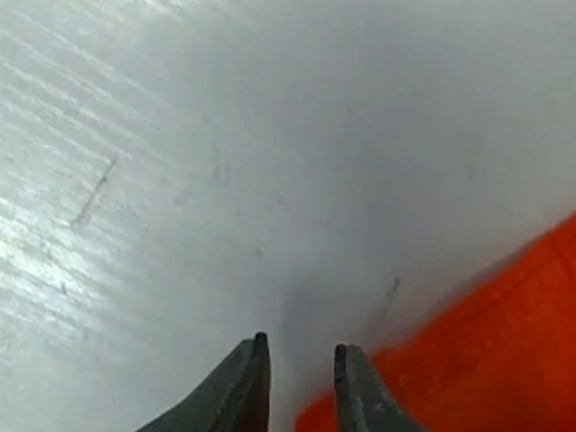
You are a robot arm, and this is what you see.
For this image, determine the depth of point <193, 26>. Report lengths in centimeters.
15.4 centimeters

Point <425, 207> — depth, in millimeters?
163 millimeters

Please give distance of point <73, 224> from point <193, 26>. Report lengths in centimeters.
4.7 centimeters

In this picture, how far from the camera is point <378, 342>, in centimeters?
16.9 centimeters

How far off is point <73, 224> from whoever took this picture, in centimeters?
16.0 centimeters

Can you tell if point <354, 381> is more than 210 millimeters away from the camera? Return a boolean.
false

